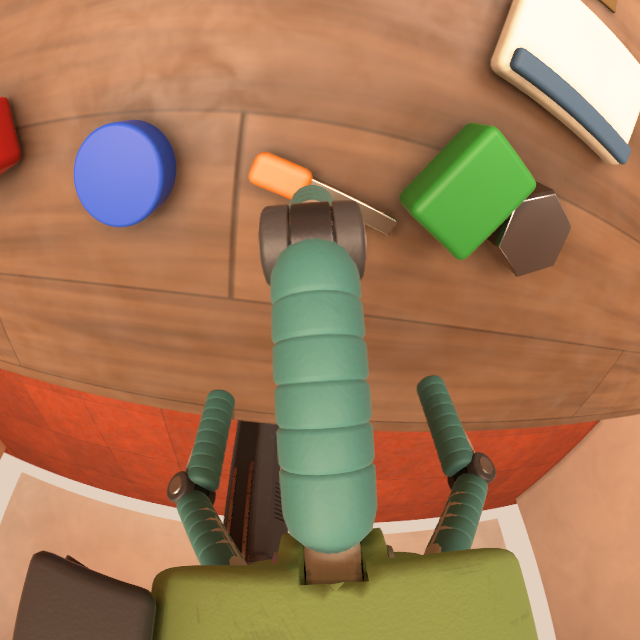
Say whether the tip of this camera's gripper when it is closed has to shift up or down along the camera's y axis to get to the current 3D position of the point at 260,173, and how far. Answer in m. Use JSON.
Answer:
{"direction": "up", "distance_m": 0.097}

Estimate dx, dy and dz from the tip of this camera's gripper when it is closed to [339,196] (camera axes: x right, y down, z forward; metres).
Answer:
(0.012, -0.089, 0.065)

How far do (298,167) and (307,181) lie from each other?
0.034 ft

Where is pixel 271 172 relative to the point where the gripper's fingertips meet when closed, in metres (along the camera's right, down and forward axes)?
(-0.030, -0.098, 0.046)

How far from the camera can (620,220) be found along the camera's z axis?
0.207 metres

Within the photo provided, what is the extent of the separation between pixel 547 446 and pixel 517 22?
2.932 m

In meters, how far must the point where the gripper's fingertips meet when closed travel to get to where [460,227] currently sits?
0.118

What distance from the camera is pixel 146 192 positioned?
0.567ft

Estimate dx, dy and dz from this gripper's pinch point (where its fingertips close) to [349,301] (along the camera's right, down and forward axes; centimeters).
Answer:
(0.3, -1.3, -8.8)

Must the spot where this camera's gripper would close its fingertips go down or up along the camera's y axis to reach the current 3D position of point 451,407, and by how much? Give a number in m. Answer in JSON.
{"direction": "down", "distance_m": 0.027}

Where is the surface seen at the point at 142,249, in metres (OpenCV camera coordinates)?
(-0.136, -0.054, 0.220)

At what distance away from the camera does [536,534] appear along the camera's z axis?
2321mm

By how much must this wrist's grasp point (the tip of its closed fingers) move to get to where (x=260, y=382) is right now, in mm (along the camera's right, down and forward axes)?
(-58, 50, 174)

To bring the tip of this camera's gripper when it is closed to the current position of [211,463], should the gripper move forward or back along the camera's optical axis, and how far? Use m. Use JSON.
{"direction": "back", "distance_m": 0.018}

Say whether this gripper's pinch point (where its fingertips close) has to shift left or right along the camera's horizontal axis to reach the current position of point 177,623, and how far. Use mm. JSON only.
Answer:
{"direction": "left", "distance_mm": 22}

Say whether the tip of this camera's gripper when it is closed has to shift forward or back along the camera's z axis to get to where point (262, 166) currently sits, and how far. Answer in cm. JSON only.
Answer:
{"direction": "forward", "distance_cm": 4.4}

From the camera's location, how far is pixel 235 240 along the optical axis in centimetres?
22.1

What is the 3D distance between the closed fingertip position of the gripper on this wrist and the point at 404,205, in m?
0.114

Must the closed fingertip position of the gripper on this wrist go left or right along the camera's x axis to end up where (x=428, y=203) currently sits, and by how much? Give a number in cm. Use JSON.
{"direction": "right", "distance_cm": 6.2}

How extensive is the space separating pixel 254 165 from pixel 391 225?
9.8cm
